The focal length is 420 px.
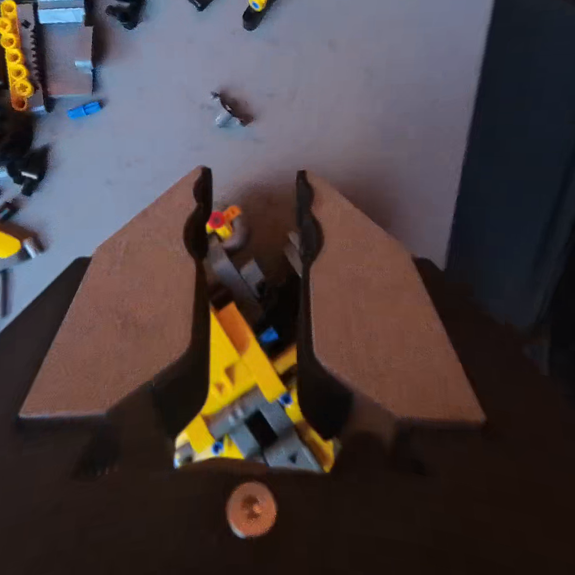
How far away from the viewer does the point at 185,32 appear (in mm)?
196

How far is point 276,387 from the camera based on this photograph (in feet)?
0.541

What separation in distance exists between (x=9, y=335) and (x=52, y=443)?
0.080 feet

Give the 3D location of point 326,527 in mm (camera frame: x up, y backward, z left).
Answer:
(-26, -54, -4)

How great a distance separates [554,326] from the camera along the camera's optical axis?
31.6 cm

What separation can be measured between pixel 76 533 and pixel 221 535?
0.016m

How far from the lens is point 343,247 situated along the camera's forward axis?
9.8 cm

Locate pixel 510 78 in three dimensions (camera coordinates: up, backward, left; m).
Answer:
(0.153, -0.299, -0.162)

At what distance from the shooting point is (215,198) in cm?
21.0

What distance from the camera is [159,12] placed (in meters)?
0.193

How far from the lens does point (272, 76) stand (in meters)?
0.204

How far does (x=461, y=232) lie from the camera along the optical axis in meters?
0.319

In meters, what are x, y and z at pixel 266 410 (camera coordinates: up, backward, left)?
(-0.048, -0.186, 0.010)

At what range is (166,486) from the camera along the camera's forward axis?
0.056m
